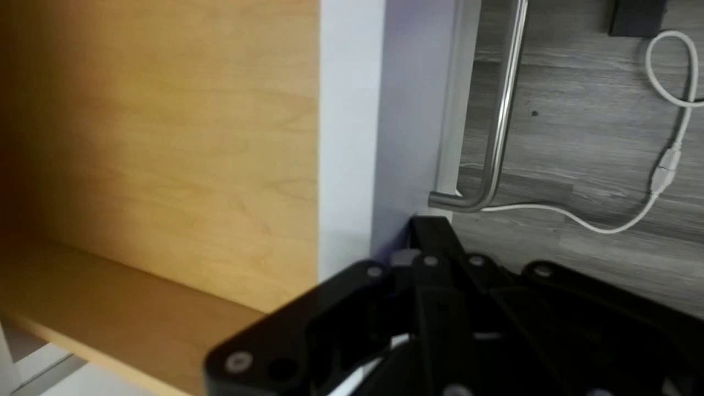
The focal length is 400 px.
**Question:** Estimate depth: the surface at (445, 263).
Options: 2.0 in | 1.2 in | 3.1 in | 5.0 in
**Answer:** 5.0 in

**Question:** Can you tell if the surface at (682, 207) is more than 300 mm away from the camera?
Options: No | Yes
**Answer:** Yes

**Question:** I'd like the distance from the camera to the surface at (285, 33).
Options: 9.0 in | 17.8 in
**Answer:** 9.0 in

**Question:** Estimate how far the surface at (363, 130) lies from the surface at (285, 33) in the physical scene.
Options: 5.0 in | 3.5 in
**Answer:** 5.0 in

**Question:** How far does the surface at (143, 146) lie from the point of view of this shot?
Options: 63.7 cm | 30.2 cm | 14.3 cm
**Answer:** 30.2 cm

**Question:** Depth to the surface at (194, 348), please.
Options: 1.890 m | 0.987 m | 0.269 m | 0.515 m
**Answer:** 0.269 m

